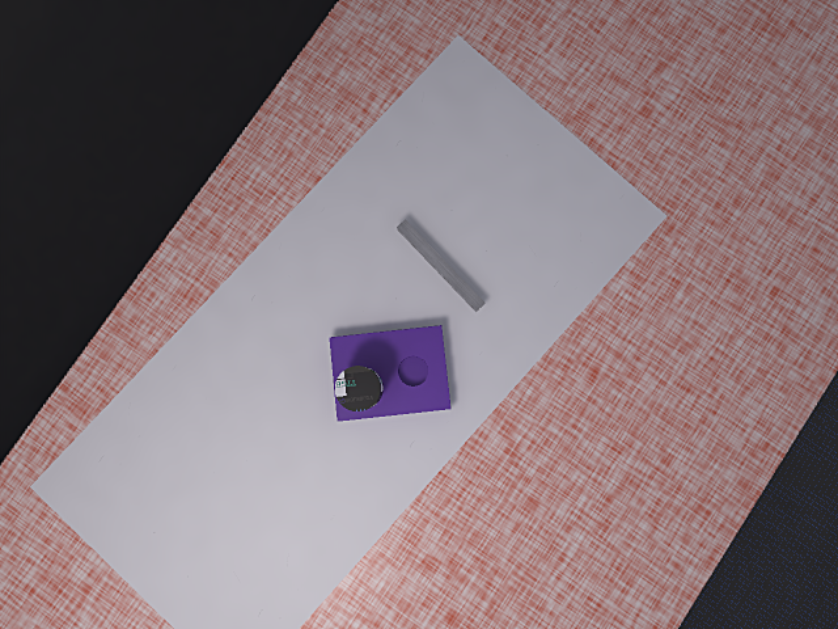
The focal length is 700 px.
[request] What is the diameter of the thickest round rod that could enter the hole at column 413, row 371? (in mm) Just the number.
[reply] 31
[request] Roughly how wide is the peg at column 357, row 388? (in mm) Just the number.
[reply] 44
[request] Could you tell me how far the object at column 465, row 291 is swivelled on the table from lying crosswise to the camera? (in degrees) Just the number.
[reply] 47
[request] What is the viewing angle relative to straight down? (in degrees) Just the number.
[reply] 6
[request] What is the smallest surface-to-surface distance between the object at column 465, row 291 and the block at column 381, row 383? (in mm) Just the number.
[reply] 38
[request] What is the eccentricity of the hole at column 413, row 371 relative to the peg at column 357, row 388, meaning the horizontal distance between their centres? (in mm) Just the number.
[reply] 56
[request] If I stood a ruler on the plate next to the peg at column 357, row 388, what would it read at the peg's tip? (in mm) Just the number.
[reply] 54
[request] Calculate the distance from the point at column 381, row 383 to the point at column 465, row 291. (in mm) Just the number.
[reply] 132
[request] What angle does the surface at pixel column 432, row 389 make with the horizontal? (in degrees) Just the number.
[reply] 0
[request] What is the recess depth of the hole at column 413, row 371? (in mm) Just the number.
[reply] 11
